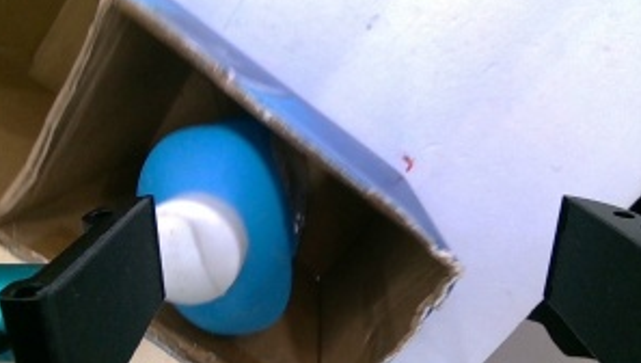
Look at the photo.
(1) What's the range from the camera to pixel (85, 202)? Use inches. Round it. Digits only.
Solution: 9
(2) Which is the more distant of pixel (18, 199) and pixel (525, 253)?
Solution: pixel (525, 253)
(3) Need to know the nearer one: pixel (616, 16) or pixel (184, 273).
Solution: pixel (184, 273)
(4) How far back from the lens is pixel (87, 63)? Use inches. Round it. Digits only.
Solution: 6
